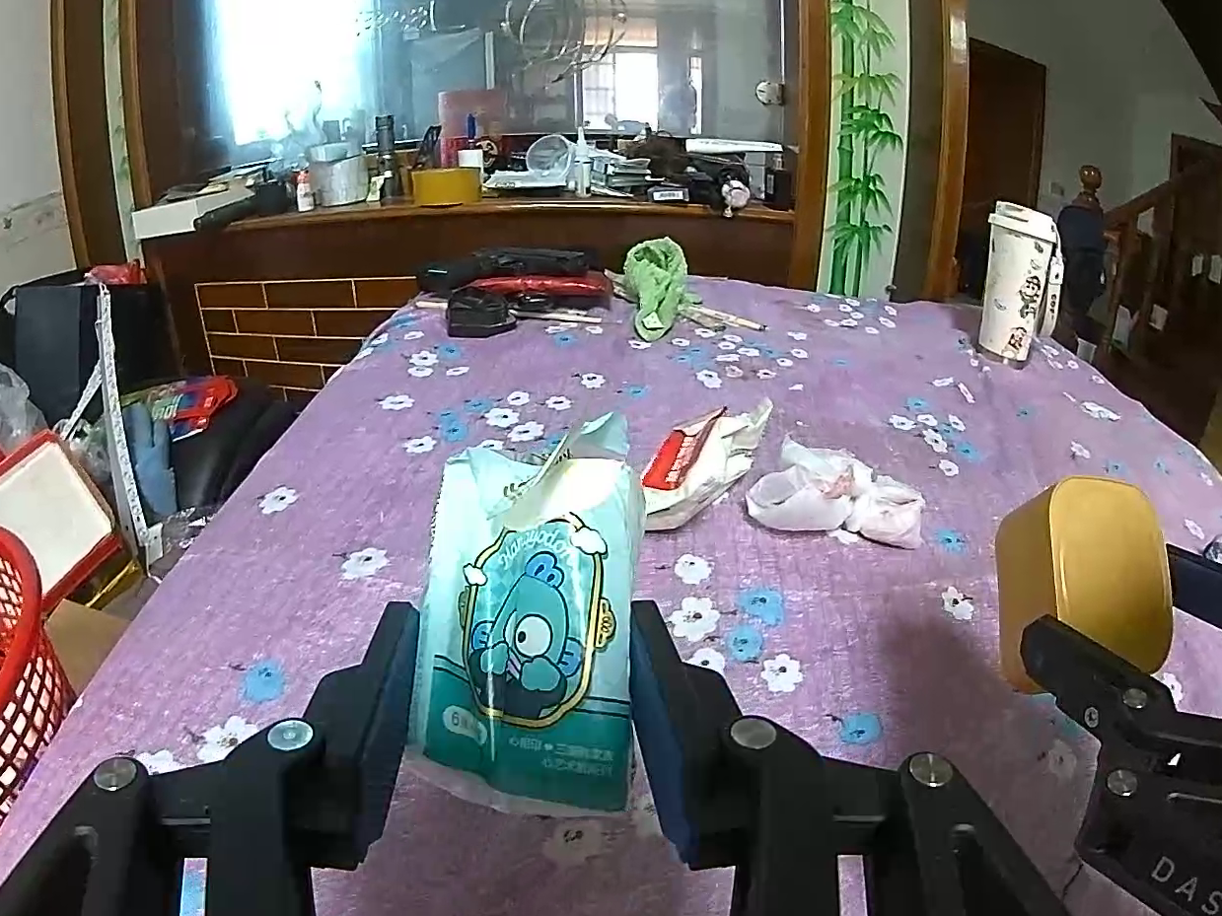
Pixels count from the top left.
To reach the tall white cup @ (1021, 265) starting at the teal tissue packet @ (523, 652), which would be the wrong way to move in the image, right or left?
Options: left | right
left
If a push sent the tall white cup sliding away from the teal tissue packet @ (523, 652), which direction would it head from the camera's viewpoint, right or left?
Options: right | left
right
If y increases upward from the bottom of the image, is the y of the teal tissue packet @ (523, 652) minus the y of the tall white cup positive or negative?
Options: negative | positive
negative
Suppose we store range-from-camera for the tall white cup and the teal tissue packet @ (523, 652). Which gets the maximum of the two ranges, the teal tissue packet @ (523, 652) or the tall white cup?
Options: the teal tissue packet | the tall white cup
the tall white cup
